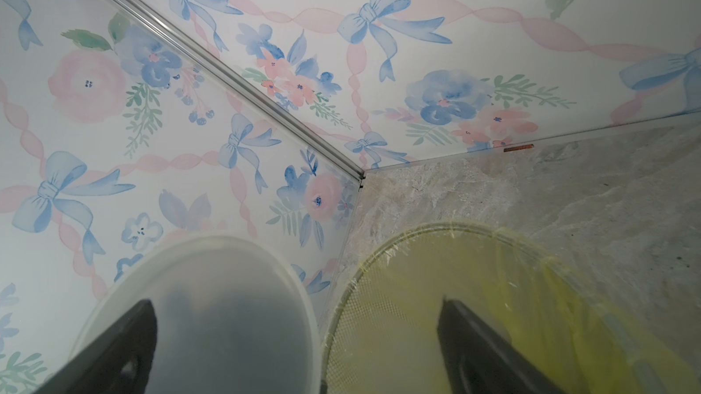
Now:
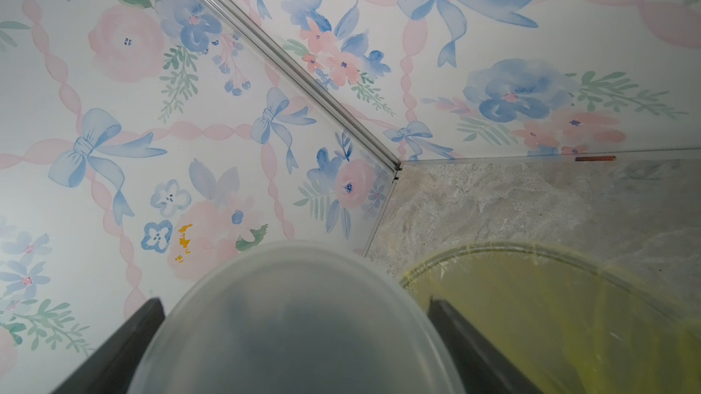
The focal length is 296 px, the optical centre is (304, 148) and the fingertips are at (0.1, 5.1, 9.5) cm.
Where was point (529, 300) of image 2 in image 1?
[456, 270]
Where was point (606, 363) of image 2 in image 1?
[513, 310]
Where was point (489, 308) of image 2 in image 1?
[431, 283]
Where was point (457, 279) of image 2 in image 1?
[401, 262]
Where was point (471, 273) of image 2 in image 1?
[410, 255]
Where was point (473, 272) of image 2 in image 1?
[412, 254]
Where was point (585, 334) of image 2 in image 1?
[497, 288]
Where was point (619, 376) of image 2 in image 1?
[523, 317]
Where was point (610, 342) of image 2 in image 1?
[511, 291]
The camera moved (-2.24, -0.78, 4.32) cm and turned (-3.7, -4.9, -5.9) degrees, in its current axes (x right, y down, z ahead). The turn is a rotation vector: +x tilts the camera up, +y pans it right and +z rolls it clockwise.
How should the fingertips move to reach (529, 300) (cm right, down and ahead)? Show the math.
Same point in image 1: (456, 270)
Lens distortion: small
Without the rotation = (456, 270) rotated by (3.7, 4.9, 5.9) degrees = (472, 270)
Shift in x = 472 - 529 = -57 px
Pixels from centre = 472 - 304 = 168 px
Depth = (focal length · move right - pixels from centre · move ahead) / shift = (296 · (-2.24) - 168 · 4.32) / (-57) = (-663.04 - 725.76) / (-57) = -1388.8 / (-57) = 24.4 cm
Right of the camera ≈ 18.6 cm
Down from the camera ≈ 11.8 cm
From the fingertips = (right, down, depth) - fingertips = (18.6, 11.8, 24.4) - (0.1, 5.1, 9.5) = (18.5, 6.7, 14.9) cm
Between the fingers? no
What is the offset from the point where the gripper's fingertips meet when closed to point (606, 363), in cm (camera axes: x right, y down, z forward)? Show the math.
Same point in image 1: (513, 310)
Lens distortion: small
Without the rotation = (513, 310) rotated by (3.7, 4.9, 5.9) degrees = (527, 317)
Shift in x = 527 - 606 = -79 px
Pixels from centre = 527 - 304 = 223 px
Depth = (focal length · move right - pixels from centre · move ahead) / shift = (296 · (-2.24) - 223 · 4.32) / (-79) = (-663.04 - 963.36) / (-79) = -1626.4 / (-79) = 20.6 cm
Right of the camera ≈ 21.1 cm
Down from the camera ≈ 14.0 cm
From the fingertips = (right, down, depth) - fingertips = (21.1, 14.0, 20.6) - (0.1, 5.1, 9.5) = (21.0, 8.9, 11.1) cm
Between the fingers? no
